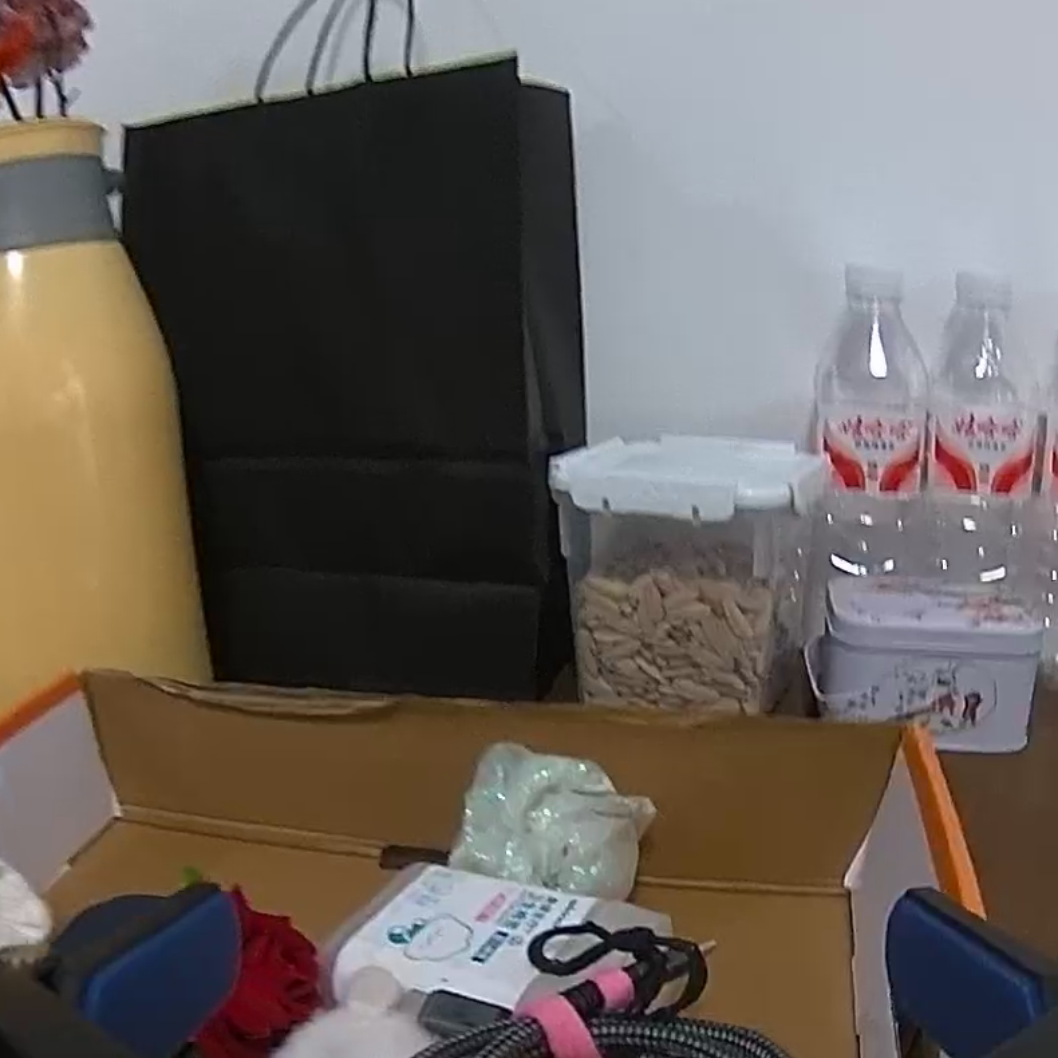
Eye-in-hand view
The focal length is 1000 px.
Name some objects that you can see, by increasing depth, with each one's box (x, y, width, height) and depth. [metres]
1. clear plastic food container: [550, 437, 276, 275], 0.459 m
2. black paper bag: [123, 58, 462, 640], 0.476 m
3. plastic water bottle: [928, 273, 113, 323], 0.484 m
4. plastic water bottle: [809, 265, 119, 310], 0.498 m

